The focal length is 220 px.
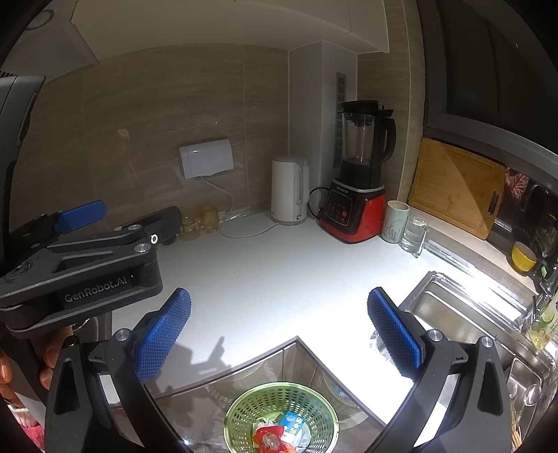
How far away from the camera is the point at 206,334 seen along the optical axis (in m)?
0.416

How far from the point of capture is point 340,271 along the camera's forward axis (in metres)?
0.599

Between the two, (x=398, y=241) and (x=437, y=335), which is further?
(x=398, y=241)

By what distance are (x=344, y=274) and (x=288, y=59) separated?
86.2cm

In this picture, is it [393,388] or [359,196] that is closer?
[393,388]

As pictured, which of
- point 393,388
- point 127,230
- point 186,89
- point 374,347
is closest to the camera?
point 127,230

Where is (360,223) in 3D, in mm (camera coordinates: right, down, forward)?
(272, -21, 684)

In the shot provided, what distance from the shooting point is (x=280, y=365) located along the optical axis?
48.2 cm

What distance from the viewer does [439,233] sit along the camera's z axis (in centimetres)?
61.2

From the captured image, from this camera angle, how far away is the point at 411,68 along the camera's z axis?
0.489m

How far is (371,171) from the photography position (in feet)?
2.081

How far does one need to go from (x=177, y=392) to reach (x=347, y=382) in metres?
0.332

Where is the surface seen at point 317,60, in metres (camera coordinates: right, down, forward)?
(0.141, -0.617, 0.594)

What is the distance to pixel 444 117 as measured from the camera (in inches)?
22.09

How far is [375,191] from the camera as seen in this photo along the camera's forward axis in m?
0.668

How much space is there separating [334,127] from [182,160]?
568 millimetres

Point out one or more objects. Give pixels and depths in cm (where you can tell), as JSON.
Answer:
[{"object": "wooden board", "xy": [457, 185], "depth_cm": 60.1}, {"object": "blue-and-white packet", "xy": [293, 424]}, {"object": "red wrapper", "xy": [269, 440]}, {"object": "steel sink", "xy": [464, 323]}]

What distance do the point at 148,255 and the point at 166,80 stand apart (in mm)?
740
